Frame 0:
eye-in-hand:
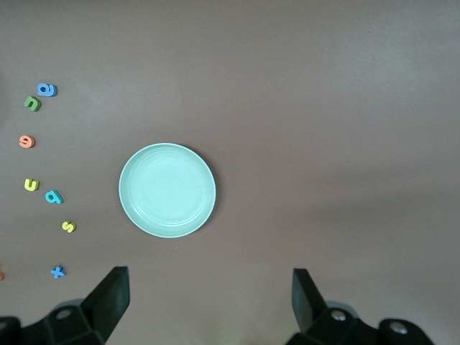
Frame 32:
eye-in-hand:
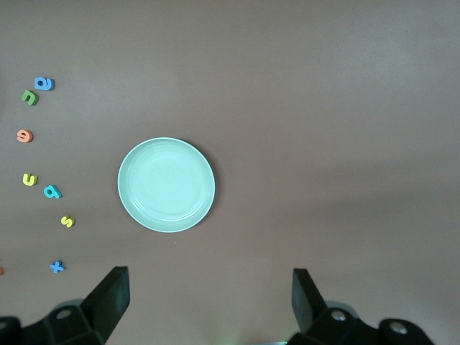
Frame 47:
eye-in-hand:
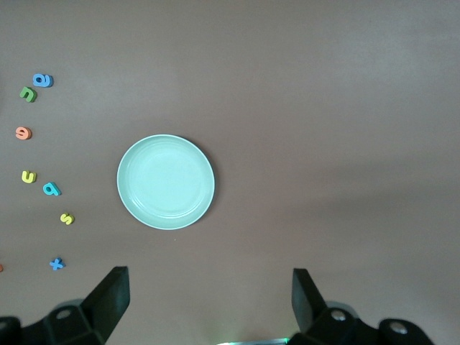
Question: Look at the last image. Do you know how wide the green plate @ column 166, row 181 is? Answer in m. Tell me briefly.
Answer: To fit around the green plate @ column 166, row 181, the fingers should spread 0.200 m.

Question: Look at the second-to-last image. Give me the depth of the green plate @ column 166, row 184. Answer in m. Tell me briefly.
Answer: The green plate @ column 166, row 184 has a depth from the camera of 0.582 m.

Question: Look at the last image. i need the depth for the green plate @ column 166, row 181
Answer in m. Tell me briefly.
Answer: The range from the camera to the green plate @ column 166, row 181 is 0.581 m.

